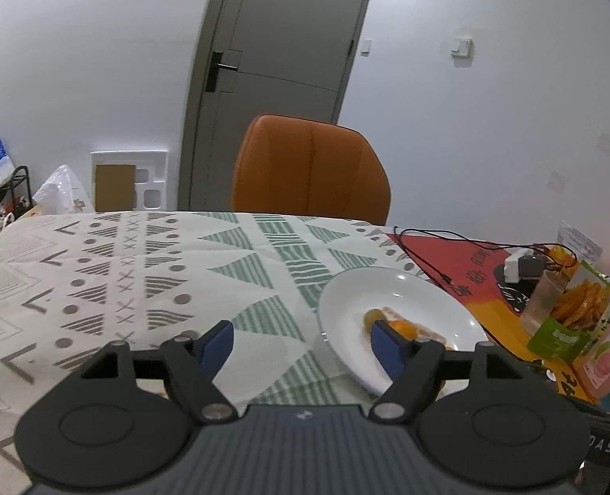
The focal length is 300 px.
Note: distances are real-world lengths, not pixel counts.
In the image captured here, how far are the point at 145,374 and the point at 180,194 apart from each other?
1.68m

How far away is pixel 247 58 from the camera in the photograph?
1.32m

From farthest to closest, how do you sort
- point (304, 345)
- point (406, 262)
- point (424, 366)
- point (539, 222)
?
point (539, 222), point (406, 262), point (304, 345), point (424, 366)

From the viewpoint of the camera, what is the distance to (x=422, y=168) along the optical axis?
109.4cm

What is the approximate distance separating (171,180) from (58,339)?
4.936 feet

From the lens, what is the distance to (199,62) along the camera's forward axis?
4.069 ft

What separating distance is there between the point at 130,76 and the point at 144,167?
0.52m

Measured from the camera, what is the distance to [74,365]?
0.18m

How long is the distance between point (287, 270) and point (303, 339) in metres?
0.12

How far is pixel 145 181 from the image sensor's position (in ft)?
4.72

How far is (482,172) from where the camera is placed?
0.83 m

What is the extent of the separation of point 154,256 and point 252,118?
1.39m

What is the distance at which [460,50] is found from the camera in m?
0.80

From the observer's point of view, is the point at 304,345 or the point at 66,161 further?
the point at 66,161

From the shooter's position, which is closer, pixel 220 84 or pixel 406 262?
pixel 406 262

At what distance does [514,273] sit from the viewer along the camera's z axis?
1.682 ft

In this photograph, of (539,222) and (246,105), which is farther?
(246,105)

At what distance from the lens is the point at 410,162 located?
3.806ft

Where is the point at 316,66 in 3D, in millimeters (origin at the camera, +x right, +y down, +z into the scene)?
(64, -1046, 1463)

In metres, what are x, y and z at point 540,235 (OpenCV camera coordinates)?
(0.671, -0.041, 0.638)

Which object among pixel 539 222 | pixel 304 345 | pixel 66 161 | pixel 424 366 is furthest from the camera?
pixel 66 161

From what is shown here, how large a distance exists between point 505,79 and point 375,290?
895 millimetres

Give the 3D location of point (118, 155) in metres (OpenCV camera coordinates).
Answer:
(-1.004, -0.503, 1.301)
